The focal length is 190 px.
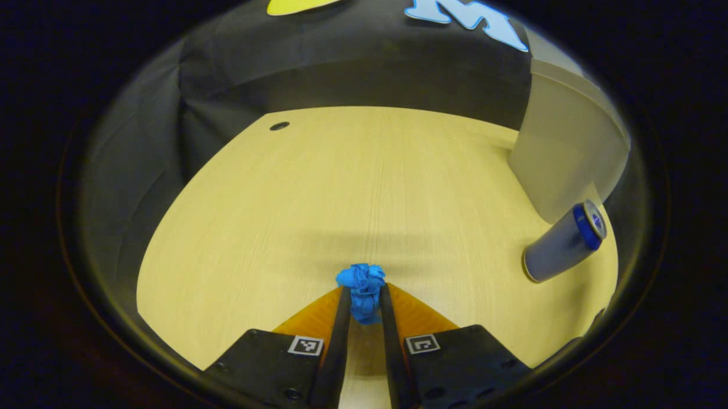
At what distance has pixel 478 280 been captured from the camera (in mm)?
165

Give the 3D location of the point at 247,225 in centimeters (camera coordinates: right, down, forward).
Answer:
(-16.2, 3.3, 22.5)

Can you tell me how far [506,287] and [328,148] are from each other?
1.250ft

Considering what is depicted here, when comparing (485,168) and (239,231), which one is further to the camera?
(485,168)

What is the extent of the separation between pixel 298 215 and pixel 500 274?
0.271 metres

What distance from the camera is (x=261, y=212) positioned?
0.241 m

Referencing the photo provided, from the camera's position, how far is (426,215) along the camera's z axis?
228mm

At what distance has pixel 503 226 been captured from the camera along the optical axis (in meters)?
0.211

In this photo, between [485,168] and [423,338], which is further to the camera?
[485,168]

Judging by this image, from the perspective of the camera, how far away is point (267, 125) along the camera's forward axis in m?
0.456

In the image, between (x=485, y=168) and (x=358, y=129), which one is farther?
(x=358, y=129)

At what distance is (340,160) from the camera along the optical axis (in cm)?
31.1

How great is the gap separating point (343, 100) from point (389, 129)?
213mm

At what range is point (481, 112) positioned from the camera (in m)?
0.411

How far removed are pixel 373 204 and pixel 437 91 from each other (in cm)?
43.2

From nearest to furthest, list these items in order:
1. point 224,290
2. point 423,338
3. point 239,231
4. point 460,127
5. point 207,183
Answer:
point 423,338, point 224,290, point 239,231, point 207,183, point 460,127

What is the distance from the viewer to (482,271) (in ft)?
0.565

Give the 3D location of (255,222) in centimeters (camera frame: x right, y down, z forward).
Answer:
(-15.1, 2.7, 23.0)

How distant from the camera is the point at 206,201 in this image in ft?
0.858

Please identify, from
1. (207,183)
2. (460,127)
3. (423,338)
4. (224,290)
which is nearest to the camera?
(423,338)

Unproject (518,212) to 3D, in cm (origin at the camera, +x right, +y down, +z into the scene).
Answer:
(24.8, 1.3, 22.6)

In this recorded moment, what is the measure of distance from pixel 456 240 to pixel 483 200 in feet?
0.322

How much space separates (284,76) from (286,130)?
0.246 meters
